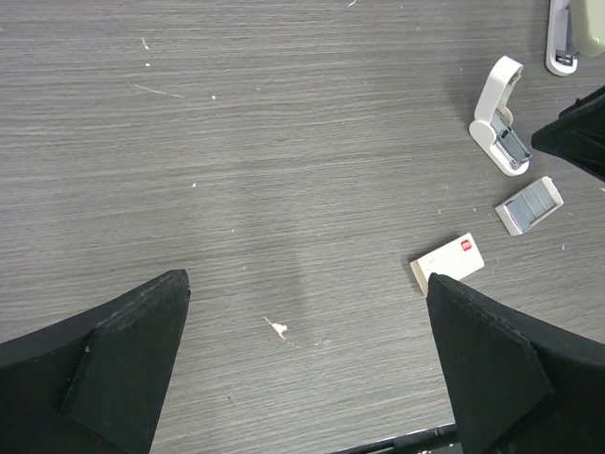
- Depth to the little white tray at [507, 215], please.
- 34.6 centimetres
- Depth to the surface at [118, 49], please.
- 31.8 centimetres
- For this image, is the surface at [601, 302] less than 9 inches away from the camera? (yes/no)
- no
